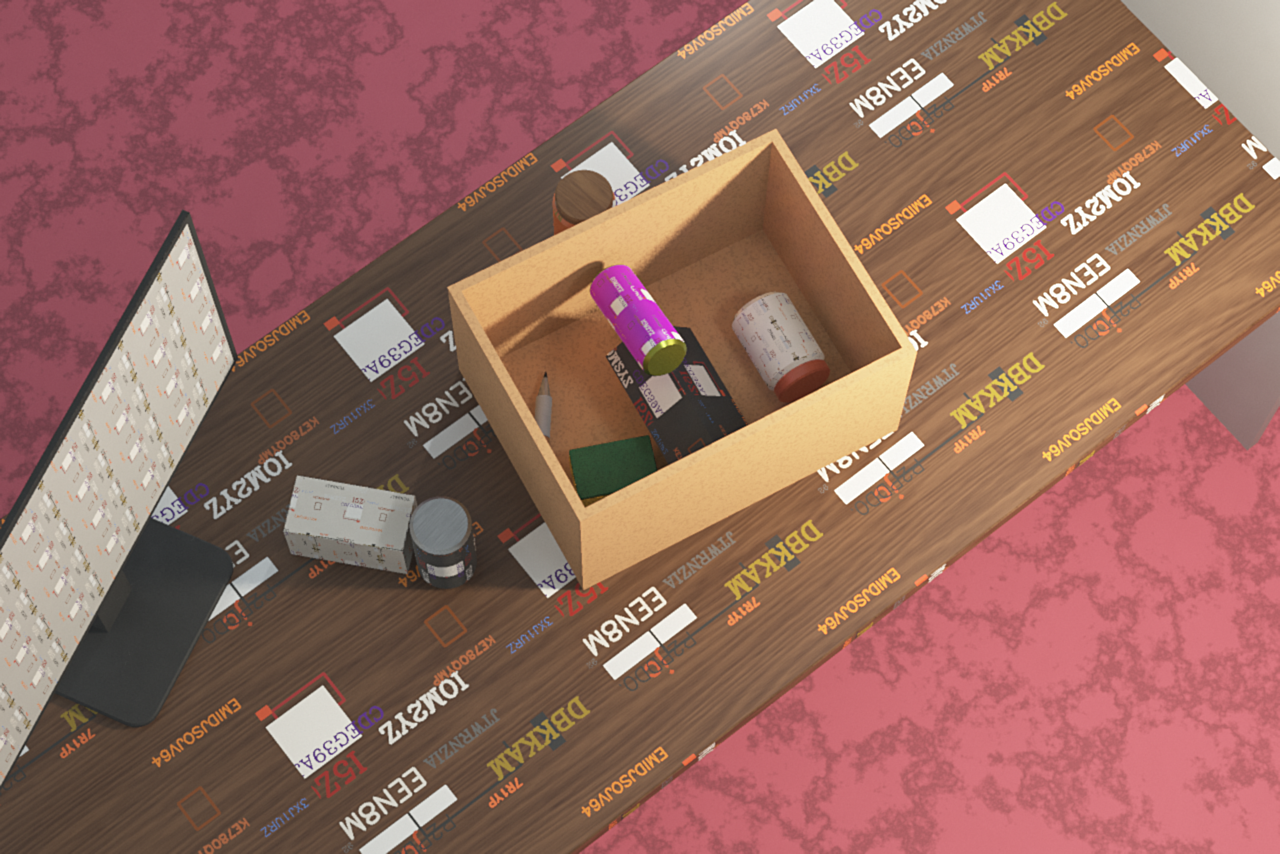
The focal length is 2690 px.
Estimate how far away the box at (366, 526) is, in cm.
290.7
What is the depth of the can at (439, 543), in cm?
282.4
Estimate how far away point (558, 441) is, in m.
3.02
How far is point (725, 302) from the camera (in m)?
3.08
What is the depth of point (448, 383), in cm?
304.5
